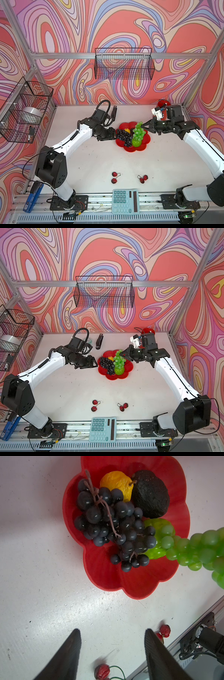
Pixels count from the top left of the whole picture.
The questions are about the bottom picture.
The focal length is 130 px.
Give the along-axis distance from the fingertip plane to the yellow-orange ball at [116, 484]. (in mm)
Still 143 millimeters.

